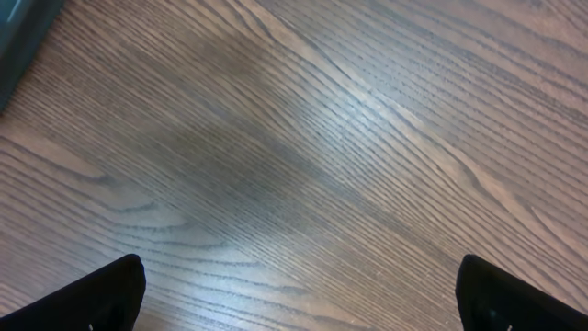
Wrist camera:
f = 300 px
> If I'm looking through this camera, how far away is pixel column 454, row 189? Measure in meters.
Close to 0.242 m.
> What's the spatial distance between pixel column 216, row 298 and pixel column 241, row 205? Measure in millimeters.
Approximately 84 mm.
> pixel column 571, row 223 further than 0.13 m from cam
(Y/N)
Y
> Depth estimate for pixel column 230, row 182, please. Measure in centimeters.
22.9 cm, roughly.
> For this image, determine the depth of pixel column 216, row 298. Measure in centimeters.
24.7 cm from the camera.
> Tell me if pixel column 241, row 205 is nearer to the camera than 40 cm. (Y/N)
Y
